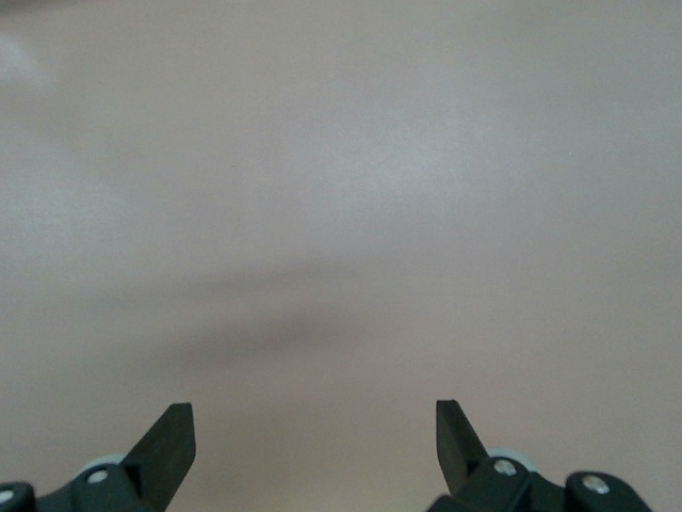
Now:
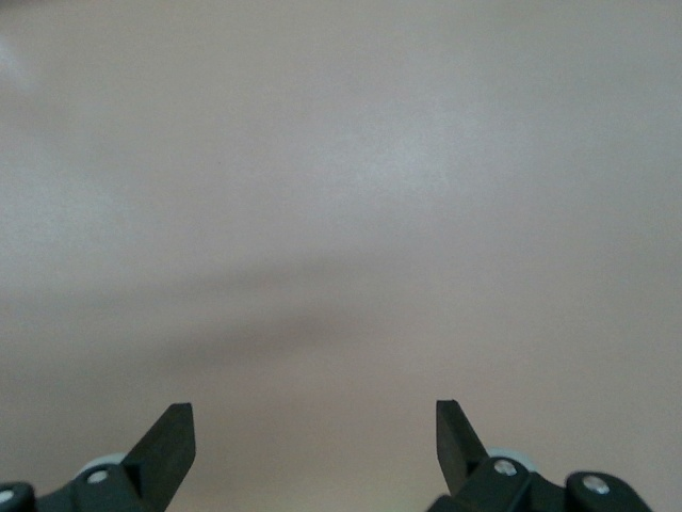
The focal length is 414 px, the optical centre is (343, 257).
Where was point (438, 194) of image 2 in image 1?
[451, 199]
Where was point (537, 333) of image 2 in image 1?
[548, 338]
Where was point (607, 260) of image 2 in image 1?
[619, 267]
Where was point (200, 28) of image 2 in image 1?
[216, 31]
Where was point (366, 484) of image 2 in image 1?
[375, 489]
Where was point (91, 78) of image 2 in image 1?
[106, 80]
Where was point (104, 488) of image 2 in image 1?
on the gripper
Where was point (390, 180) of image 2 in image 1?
[404, 185]
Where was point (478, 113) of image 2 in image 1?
[493, 119]
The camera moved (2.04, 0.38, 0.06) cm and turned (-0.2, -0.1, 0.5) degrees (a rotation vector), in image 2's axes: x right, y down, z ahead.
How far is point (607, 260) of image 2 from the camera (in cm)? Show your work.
Same point in image 1: (619, 267)
Lens distortion: small
With the camera's turn undone = (619, 267) rotated by (0.2, 0.1, -0.5) degrees = (620, 263)
Parallax in x = 620 - 607 = 13 px
Pixels from centre = 620 - 343 = 277 px
Depth = (focal length × move right - pixels from centre × move ahead) / parallax = (414 × 2.04 - 277 × 0.06) / 13 = (844.56 - 16.62) / 13 = 827.94 / 13 = 63.7 cm
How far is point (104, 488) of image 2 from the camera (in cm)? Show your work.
Same point in image 1: it moves with the camera, so can't triangulate
Depth by eye ≈ 10.0 cm
